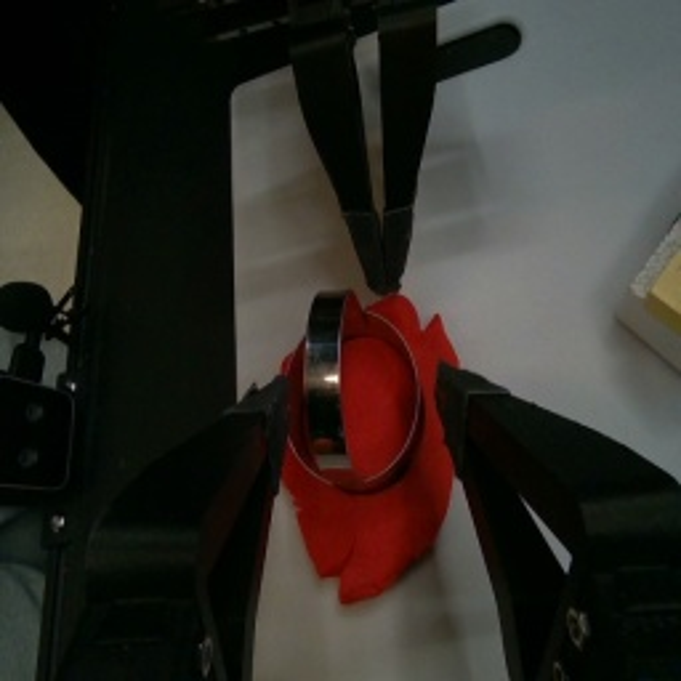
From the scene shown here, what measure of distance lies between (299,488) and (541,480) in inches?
4.88

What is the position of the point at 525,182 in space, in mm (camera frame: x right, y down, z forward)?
(93, -60, 213)

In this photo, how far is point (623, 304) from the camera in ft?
0.559

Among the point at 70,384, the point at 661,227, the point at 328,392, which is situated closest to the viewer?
the point at 328,392

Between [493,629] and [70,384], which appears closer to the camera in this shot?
[493,629]

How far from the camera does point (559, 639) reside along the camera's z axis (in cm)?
8.0

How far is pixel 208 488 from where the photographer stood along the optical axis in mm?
82

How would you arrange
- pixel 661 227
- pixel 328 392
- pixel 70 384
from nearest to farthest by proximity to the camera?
pixel 328 392 < pixel 661 227 < pixel 70 384

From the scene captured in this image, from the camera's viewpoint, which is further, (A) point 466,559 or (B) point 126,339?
(B) point 126,339

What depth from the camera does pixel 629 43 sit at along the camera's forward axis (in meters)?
0.220

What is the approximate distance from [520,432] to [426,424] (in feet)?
0.292

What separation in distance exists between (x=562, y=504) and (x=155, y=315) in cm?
22.8

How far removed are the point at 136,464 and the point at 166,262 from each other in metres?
0.091

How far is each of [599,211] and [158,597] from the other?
216 millimetres

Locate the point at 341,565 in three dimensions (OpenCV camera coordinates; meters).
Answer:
(-0.001, 0.071, 0.175)

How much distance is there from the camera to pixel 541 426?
0.314 feet

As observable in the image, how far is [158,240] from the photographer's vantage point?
260 millimetres

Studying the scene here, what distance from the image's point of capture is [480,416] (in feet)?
0.361

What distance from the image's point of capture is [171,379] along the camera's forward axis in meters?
0.229

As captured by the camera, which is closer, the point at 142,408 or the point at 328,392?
the point at 328,392

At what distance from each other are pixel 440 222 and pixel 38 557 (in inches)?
9.92

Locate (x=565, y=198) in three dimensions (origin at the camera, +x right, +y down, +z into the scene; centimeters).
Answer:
(11.0, -5.2, 20.5)

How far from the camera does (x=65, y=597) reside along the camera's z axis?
21.0cm
